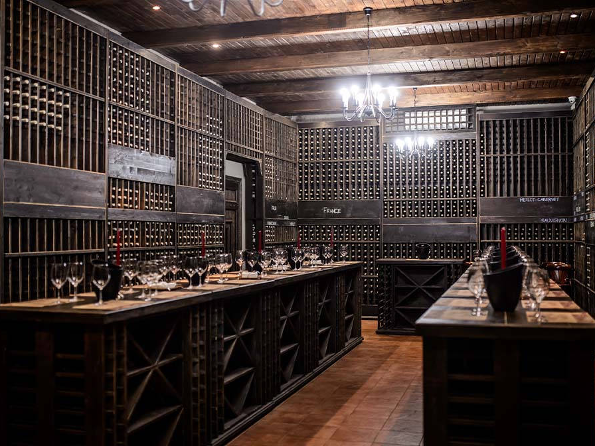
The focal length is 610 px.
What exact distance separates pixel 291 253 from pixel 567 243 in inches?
224

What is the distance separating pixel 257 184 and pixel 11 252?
5.37 meters

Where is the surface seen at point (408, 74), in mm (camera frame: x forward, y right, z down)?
(8329, 1528, -2039)

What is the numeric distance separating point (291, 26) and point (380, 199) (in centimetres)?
513

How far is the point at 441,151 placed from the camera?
10468 mm

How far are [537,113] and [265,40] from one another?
17.3 feet

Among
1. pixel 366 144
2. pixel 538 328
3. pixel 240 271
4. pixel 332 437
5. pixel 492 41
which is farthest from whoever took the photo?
pixel 366 144

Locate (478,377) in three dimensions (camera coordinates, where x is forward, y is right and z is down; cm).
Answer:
(271, 81, 69)

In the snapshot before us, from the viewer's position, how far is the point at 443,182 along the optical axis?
10.5m

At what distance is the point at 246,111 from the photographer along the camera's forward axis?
9196 mm

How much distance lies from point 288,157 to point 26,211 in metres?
6.48

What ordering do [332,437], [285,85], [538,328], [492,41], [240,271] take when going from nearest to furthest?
[538,328]
[332,437]
[240,271]
[492,41]
[285,85]

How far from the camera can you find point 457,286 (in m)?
4.59

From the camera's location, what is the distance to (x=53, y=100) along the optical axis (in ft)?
16.9

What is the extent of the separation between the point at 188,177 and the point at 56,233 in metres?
2.45

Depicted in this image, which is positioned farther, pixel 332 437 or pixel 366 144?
pixel 366 144

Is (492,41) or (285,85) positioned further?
(285,85)

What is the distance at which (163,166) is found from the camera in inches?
269

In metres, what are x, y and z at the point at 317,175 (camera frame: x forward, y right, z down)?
(11.18, 0.36, -0.87)

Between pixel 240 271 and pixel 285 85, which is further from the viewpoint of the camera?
pixel 285 85

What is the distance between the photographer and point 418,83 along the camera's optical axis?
8.34 meters

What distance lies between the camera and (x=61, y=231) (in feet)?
17.0

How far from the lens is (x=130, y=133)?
6.25 meters
